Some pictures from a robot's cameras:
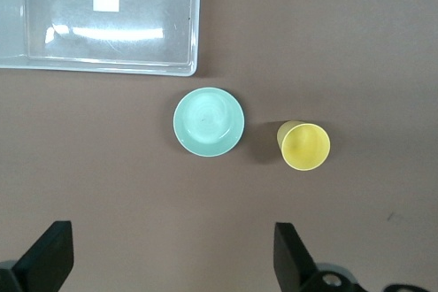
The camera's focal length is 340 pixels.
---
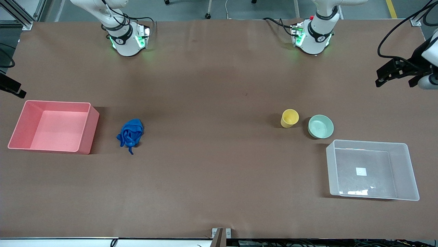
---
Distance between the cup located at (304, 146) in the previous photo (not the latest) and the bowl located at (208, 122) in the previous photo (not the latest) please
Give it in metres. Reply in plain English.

Roughly 0.175 meters in a straight line.

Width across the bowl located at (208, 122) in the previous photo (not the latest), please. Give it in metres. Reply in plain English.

About 0.126 meters, judging by the image.

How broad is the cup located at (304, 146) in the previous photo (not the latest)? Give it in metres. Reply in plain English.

Close to 0.086 meters.

